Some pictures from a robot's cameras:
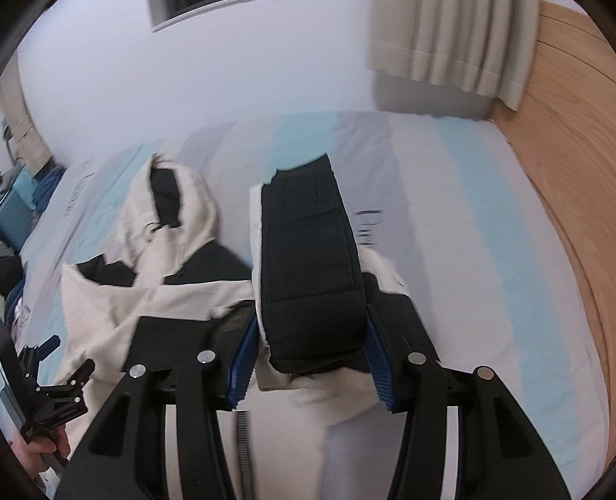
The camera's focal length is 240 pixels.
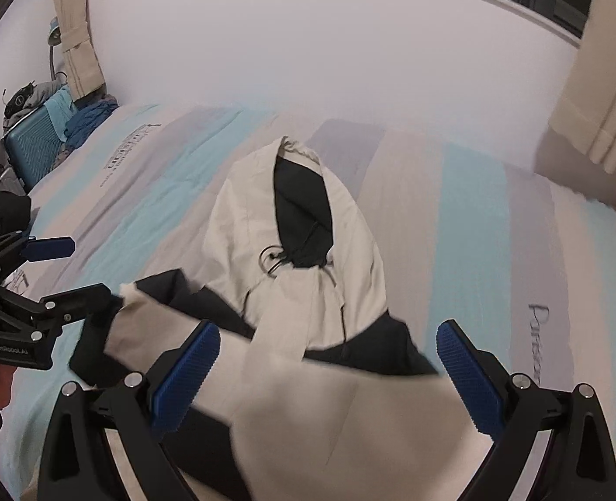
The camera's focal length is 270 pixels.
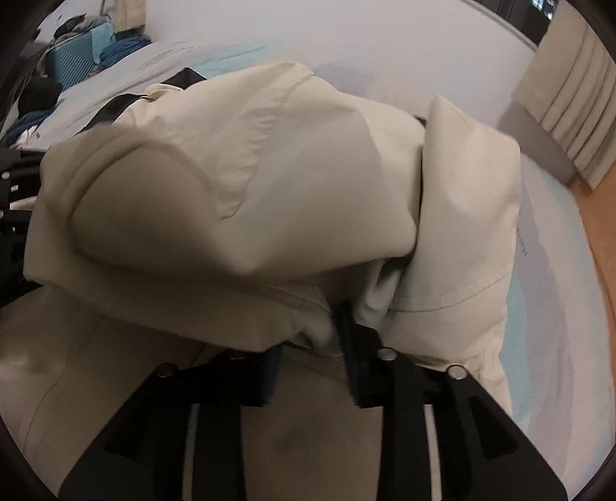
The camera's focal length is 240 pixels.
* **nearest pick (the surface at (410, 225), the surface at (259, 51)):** The surface at (410, 225)
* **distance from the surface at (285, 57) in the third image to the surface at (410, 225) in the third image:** 65.2 cm
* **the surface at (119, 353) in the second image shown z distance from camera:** 23.8 cm
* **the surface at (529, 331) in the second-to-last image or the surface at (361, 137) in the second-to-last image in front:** The surface at (529, 331) in the second-to-last image
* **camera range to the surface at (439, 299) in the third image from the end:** 29.8 cm
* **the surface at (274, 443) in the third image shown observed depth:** 8.1 cm
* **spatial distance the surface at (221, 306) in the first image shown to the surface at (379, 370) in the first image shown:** 25.5 cm
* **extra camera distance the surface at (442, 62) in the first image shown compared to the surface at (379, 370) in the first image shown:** 29.7 cm
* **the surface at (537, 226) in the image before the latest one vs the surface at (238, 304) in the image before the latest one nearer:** The surface at (238, 304) in the image before the latest one
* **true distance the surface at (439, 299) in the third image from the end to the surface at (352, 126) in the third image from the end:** 45.6 cm
